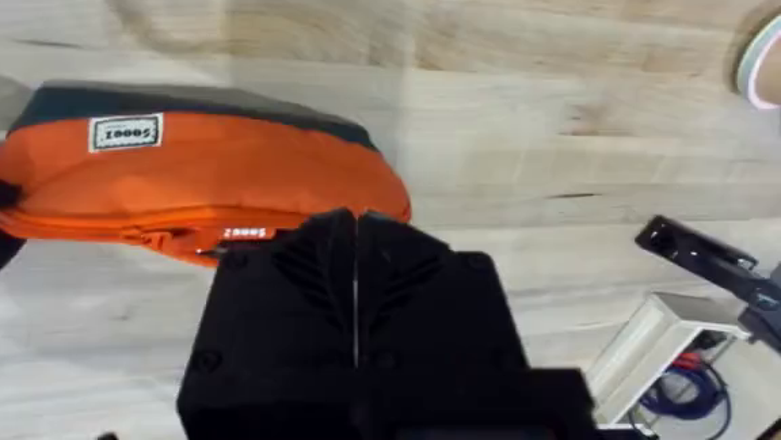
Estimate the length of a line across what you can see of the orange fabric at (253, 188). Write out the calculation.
Real size ≈ 20.3 cm
Opposite edges: (22, 188), (403, 188)
Size in pixels = 403 - 22 = 381 px
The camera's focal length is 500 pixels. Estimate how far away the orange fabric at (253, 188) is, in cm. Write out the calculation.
Depth = focal length * real size / size in pixels = 500 * 20.3 / 381 = 26.6 cm
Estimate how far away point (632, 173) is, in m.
0.439
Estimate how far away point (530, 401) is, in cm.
9.5
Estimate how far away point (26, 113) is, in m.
0.272
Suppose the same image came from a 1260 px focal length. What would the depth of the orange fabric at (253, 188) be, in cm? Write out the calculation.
Depth = focal length * real size / size in pixels = 1260 * 20.3 / 381 = 67.1 cm
